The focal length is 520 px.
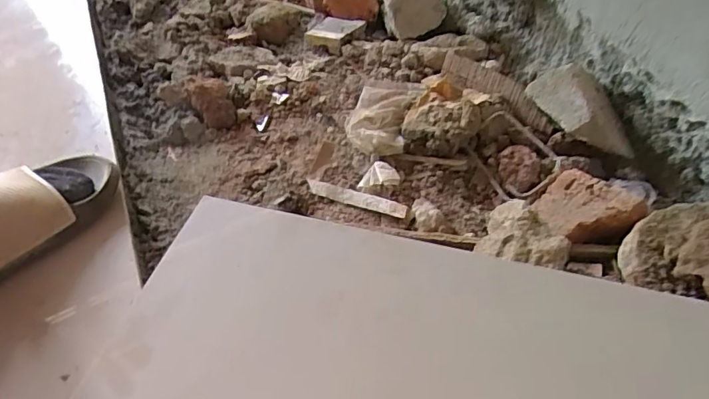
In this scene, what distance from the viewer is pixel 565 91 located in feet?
1.705

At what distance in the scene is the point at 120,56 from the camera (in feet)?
2.476

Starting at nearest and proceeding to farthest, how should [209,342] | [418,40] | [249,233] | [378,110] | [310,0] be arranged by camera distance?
[209,342]
[249,233]
[378,110]
[418,40]
[310,0]

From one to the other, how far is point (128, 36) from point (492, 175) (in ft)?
1.909

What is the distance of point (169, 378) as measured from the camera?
0.388 m

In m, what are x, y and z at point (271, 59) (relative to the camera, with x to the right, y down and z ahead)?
(-0.119, -0.200, 0.740)

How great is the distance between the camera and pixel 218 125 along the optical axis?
650mm

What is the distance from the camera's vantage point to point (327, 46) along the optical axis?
719 mm

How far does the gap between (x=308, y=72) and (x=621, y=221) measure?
1.405ft

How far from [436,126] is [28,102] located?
0.532 m

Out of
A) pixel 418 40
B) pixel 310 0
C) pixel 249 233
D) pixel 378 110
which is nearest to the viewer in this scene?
pixel 249 233

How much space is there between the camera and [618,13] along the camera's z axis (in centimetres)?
50.1

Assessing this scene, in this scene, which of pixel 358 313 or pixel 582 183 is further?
pixel 582 183

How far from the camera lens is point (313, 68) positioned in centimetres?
70.1

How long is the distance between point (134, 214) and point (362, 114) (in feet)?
0.902

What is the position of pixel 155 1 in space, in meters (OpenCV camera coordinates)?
(-0.338, -0.337, 0.880)

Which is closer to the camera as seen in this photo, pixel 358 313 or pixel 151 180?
pixel 358 313

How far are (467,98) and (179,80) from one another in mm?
375

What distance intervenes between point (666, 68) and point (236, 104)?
0.493m

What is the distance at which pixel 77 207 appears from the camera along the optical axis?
1.660 ft

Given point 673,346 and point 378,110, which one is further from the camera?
point 378,110

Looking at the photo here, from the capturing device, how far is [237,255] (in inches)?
18.11

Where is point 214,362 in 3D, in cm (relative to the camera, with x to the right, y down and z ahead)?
(-10.8, 12.5, 39.8)
